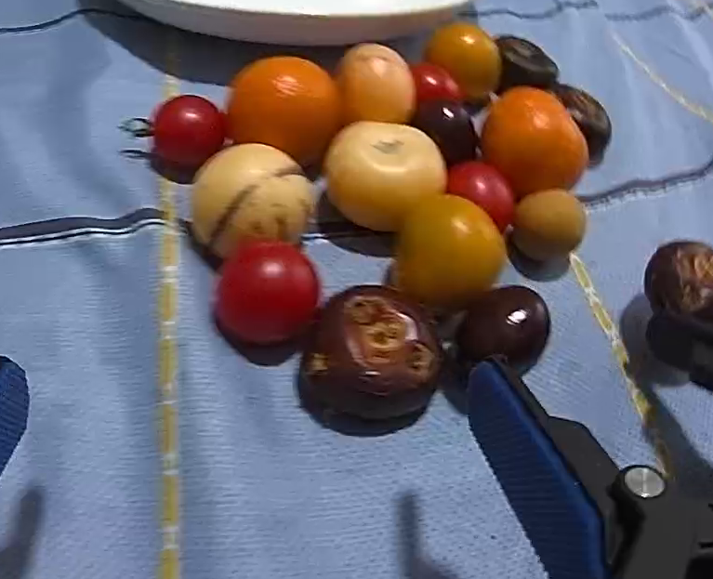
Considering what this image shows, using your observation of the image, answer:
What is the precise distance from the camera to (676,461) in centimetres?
17.0

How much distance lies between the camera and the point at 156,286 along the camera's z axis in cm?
18.0

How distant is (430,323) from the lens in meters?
0.169

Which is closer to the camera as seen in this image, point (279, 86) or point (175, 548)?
point (175, 548)

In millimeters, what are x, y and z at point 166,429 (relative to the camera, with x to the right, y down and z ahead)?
(-52, 41, 152)

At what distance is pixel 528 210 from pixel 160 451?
0.485 ft

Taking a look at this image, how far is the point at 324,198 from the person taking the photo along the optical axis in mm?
216

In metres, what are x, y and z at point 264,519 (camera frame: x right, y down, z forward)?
(-0.022, 0.062, 0.143)

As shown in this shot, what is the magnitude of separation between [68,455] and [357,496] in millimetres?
81

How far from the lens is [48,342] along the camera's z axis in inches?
6.35

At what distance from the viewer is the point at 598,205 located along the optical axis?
24.1cm

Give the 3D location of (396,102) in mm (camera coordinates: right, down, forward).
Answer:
(17, -71, 213)

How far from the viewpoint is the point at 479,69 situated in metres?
0.251

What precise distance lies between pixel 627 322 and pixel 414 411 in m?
0.099

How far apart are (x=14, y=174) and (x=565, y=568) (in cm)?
22.8

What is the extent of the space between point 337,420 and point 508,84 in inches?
7.62

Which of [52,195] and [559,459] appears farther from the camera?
[52,195]

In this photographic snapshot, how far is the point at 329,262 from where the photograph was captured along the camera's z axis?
0.200 metres

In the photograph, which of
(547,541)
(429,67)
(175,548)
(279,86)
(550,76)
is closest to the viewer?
(547,541)

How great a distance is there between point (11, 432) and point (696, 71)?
16.92 inches

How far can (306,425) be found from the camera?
0.535 feet

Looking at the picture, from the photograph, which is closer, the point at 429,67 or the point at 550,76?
the point at 429,67

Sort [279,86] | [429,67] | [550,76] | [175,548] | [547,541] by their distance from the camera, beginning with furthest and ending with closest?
[550,76] > [429,67] > [279,86] > [175,548] > [547,541]
